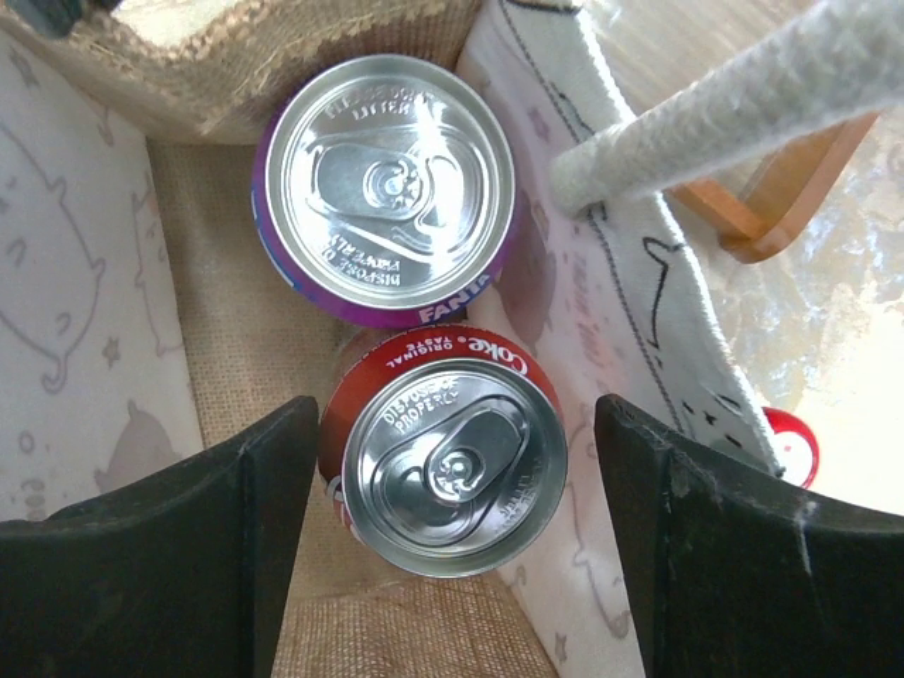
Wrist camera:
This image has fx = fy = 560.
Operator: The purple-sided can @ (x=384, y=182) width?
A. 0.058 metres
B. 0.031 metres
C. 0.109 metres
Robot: A.
